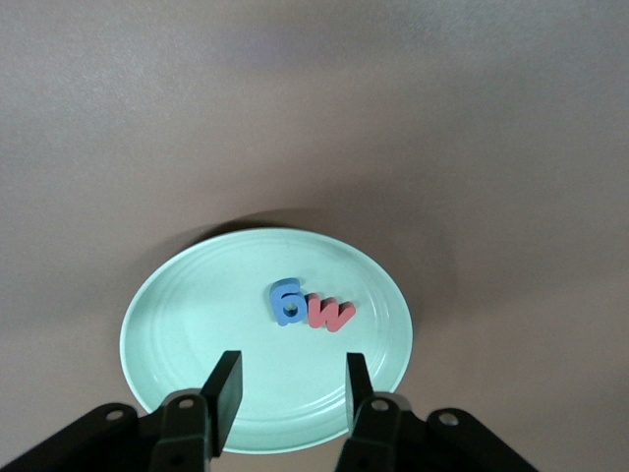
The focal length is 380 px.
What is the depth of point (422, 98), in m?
0.23
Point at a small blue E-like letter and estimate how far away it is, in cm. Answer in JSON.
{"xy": [289, 307], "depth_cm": 27.0}
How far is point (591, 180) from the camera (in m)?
0.27
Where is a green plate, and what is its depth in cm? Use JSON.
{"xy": [201, 307], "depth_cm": 26.6}
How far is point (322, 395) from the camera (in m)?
0.31
